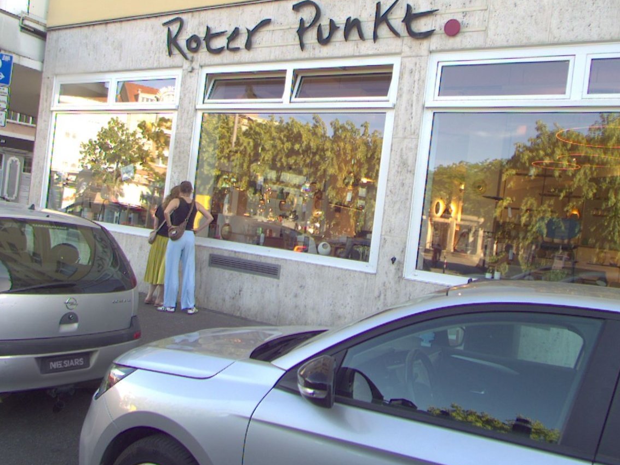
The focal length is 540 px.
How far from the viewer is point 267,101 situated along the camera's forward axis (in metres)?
7.62

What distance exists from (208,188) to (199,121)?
3.32 feet

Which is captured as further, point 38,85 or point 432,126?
point 38,85

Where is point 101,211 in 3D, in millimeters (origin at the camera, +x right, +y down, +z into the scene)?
(-4347, -413, 11238)

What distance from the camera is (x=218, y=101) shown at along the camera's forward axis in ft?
26.6

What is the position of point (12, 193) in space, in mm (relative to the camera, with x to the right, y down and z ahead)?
(-14077, -1807, 25560)

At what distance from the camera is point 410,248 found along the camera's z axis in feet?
21.1

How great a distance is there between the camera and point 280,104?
24.6 ft

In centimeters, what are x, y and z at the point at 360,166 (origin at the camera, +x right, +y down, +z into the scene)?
(123, -154, 1315)

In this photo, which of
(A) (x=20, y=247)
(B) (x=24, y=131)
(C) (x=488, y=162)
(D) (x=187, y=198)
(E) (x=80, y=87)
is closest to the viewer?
(A) (x=20, y=247)

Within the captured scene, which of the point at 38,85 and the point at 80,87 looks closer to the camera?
the point at 80,87

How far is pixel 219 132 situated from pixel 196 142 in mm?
541

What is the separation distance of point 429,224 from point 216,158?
12.1ft

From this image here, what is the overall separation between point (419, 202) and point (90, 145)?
7405 millimetres

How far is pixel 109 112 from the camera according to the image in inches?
365

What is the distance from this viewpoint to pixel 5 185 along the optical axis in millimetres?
25366

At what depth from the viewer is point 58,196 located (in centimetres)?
1033

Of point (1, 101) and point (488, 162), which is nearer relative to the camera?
point (1, 101)

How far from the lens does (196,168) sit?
822cm

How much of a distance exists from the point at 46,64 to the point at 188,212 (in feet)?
16.8

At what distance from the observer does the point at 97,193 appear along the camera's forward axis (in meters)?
10.1

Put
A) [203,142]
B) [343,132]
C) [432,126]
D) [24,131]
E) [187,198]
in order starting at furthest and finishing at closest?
[24,131], [343,132], [203,142], [187,198], [432,126]

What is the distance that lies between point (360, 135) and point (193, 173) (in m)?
5.76
